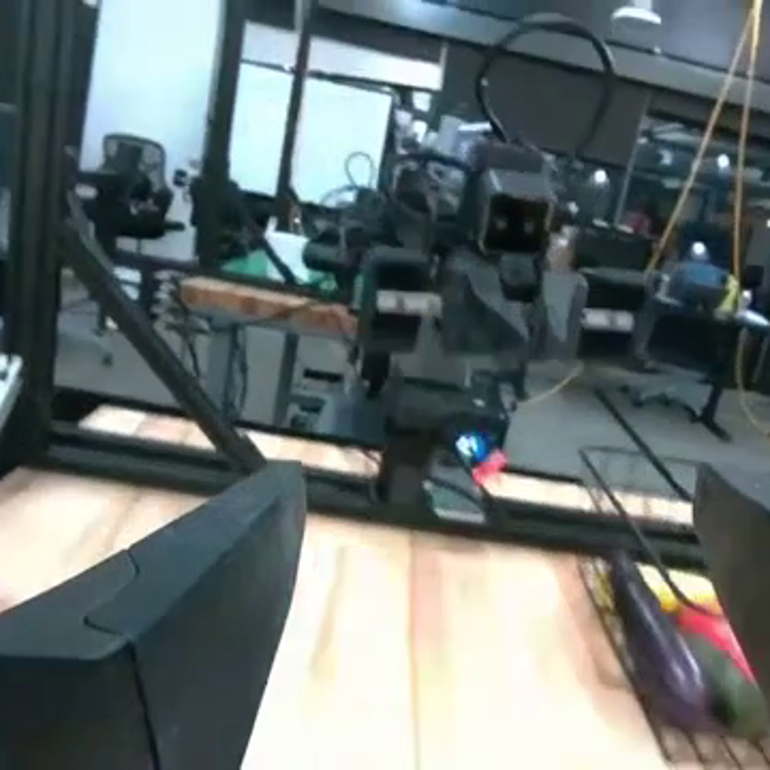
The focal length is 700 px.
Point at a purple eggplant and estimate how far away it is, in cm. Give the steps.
Pixel: (672, 676)
Endpoints: (632, 656), (680, 632)
Size in the image = sqrt((680 - 632)**2 + (656 - 632)**2) = 54 px
Physical size ~ 4.1 cm
Depth = focal length * physical size / size in the image = 700 * 4.1 / 54 = 53.1 cm
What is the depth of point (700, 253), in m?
4.782
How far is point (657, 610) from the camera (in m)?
0.551
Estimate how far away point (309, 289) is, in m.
1.784
